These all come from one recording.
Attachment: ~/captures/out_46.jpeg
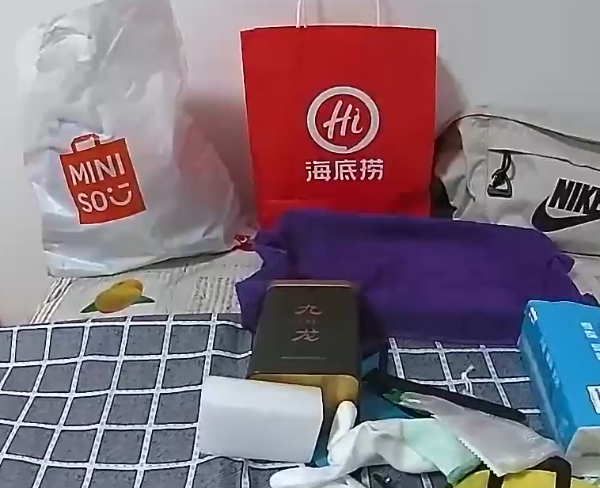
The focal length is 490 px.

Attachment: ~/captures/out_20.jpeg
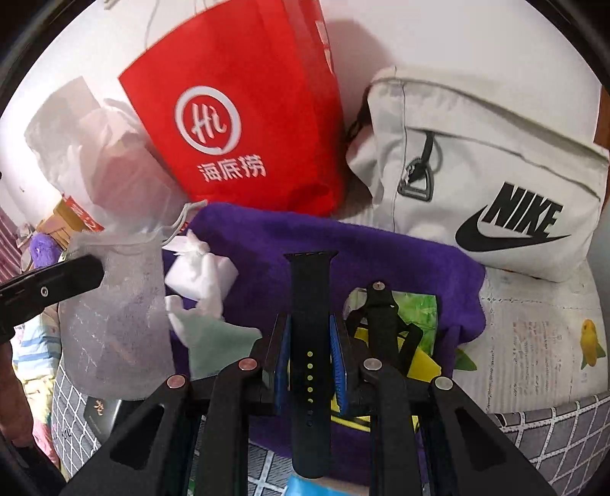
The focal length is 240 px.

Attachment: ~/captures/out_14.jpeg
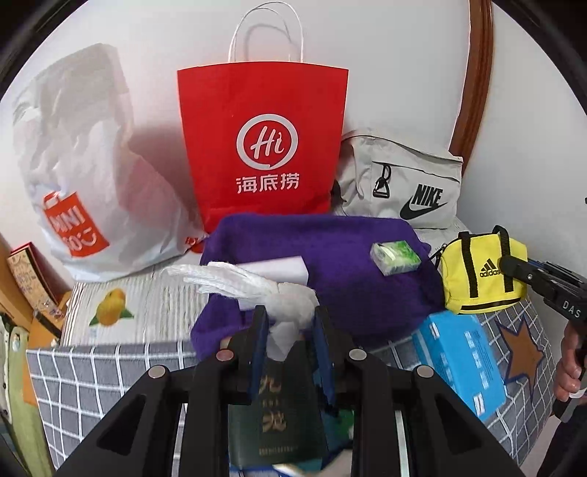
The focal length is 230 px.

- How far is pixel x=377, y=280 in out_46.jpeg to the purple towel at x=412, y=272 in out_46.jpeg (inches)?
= 1.9
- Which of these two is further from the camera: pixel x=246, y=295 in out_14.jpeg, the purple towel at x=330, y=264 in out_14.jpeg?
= purple towel at x=330, y=264 in out_14.jpeg
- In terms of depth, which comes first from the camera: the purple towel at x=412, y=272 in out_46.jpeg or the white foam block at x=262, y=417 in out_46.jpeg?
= white foam block
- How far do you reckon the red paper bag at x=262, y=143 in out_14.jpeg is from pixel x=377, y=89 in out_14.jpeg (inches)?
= 12.6
